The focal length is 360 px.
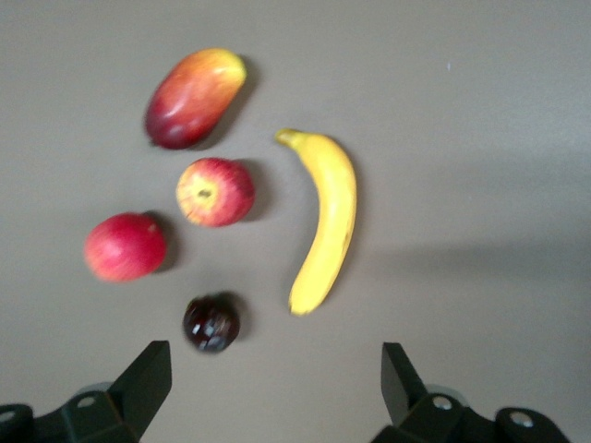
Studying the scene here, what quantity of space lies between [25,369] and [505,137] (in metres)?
0.668

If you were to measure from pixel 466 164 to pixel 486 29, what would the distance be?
12.0cm

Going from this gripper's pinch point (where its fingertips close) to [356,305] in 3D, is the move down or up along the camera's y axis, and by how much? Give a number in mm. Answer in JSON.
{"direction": "down", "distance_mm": 23}

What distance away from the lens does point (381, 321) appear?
37.9cm

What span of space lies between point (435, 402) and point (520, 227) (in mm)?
290

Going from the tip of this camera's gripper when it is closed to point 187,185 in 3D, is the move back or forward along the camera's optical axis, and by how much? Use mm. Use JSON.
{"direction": "forward", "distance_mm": 171}

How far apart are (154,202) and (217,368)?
21.3cm

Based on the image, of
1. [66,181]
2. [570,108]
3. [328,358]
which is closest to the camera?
[570,108]

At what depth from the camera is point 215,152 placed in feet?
1.289

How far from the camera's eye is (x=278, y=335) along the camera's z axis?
408 mm

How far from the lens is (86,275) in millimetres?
456

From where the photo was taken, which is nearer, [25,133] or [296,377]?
[296,377]

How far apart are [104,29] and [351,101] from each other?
29.3 centimetres

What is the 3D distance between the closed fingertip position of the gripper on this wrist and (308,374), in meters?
0.266

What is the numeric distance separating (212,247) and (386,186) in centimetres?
20.4

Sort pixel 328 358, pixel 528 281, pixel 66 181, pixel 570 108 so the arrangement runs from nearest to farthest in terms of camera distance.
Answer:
pixel 570 108 → pixel 528 281 → pixel 328 358 → pixel 66 181

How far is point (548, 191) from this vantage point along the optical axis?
32.6 cm

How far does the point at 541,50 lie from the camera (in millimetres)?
311

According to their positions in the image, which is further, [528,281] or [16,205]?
[16,205]

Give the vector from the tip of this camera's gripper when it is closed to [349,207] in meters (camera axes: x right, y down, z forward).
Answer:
(0.058, -0.079, 0.170)

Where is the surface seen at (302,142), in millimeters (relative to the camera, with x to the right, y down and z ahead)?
(4, -80, 346)

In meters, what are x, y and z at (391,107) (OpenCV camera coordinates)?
(0.090, -0.114, 0.346)

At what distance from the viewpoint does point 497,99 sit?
12.76 inches

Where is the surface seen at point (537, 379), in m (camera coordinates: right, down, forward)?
(0.238, 0.153, 0.352)

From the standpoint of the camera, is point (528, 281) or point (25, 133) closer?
point (528, 281)

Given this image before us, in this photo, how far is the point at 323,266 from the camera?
34.5 centimetres

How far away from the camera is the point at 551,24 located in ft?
1.007
